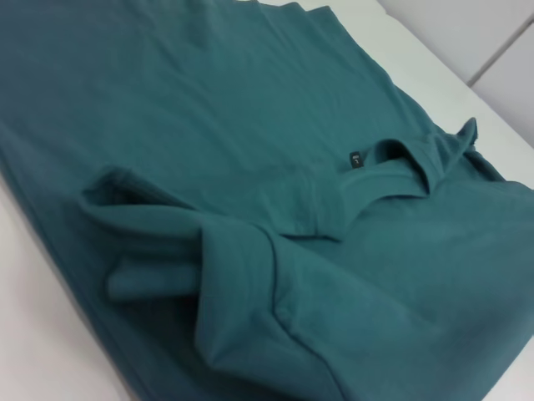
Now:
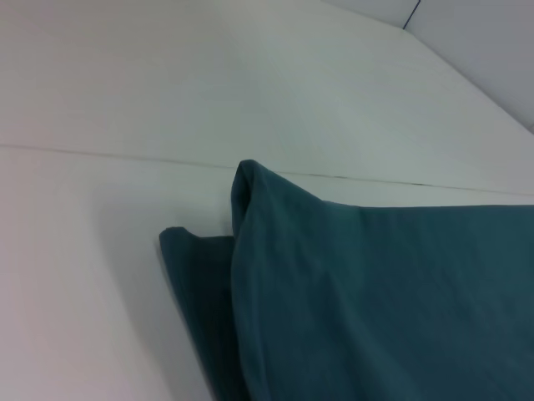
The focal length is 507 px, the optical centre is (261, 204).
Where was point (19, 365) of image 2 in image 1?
out of view
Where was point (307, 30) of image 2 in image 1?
out of view
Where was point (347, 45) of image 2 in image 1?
out of view
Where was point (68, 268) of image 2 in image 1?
out of view
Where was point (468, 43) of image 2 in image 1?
out of view
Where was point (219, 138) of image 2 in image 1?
out of view
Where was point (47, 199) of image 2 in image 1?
out of view
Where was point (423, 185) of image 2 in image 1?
out of view
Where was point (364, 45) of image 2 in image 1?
out of view
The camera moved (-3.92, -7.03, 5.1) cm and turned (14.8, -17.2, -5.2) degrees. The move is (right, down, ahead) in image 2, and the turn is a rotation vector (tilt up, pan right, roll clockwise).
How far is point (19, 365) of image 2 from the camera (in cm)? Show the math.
Match in image 1: out of view, so can't triangulate
Depth ≈ 22.3 cm
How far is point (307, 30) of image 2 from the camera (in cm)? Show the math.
Match in image 1: out of view, so can't triangulate
Depth ≈ 82.9 cm
